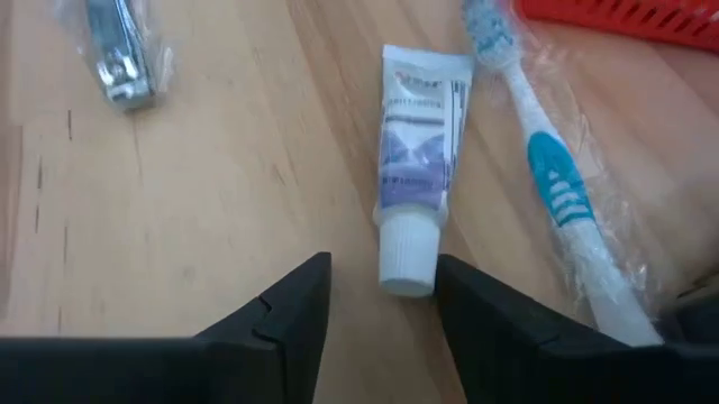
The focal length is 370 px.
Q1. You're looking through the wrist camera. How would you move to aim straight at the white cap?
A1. 0.4 centimetres to the right, 1.4 centimetres up

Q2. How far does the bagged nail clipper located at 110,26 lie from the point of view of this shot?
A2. 14.3 centimetres

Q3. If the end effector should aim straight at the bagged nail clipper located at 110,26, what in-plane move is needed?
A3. 10.8 centimetres to the left, 7.1 centimetres up

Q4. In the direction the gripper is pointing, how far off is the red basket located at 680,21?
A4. 6.4 centimetres

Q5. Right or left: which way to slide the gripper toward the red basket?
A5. Right

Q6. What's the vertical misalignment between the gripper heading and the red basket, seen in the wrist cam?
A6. 7.3 centimetres up

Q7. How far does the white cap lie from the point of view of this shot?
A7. 9.7 centimetres

